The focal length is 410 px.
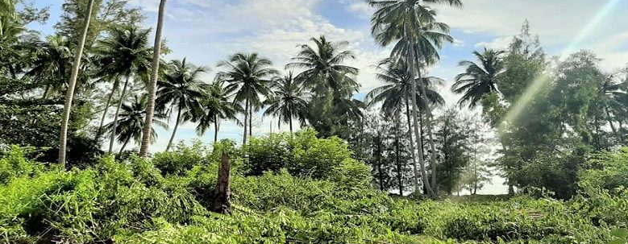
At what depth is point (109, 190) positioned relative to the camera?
16.0ft

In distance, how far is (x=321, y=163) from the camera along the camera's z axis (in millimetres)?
14199

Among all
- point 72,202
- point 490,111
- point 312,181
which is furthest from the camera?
point 490,111

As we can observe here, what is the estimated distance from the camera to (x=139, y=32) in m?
21.2

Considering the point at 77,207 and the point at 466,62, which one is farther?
the point at 466,62

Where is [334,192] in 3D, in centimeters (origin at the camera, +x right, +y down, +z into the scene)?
(53, 183, 1076)

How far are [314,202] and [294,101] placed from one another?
20.4 m

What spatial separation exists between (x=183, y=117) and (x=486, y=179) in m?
22.1

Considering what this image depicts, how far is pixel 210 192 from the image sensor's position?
301 inches

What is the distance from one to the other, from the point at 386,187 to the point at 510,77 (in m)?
13.9

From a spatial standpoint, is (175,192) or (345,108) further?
(345,108)

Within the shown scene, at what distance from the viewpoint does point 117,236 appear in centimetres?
415

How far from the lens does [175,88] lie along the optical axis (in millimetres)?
26268

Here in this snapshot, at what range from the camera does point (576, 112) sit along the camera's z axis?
20901 millimetres

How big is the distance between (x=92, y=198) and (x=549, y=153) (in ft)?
71.8

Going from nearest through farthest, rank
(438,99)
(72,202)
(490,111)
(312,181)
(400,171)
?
(72,202) → (312,181) → (490,111) → (438,99) → (400,171)

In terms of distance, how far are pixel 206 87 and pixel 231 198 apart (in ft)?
68.7

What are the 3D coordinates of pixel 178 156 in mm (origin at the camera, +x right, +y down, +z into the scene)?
(-4658, 1193, 14288)

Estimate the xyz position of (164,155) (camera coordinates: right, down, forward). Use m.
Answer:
(-5.26, 1.19, 14.58)

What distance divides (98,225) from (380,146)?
29.1 metres

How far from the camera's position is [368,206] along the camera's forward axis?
8200mm

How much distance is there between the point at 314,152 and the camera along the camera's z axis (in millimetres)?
14280

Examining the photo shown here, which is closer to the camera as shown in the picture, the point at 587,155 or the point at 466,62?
the point at 587,155
